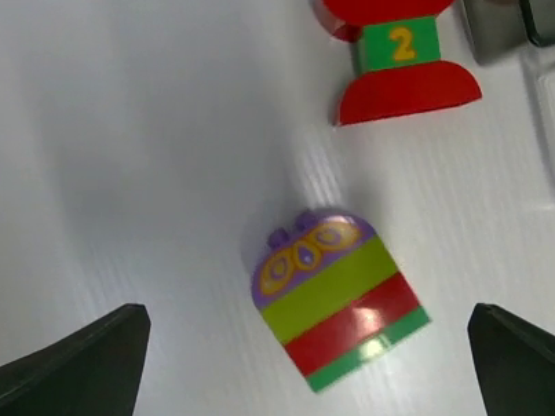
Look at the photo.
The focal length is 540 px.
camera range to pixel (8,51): 26.3 centimetres
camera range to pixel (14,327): 27.1 centimetres
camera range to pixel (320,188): 26.6 centimetres
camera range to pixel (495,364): 12.6 centimetres
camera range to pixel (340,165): 26.6 centimetres
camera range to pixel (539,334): 11.4 centimetres
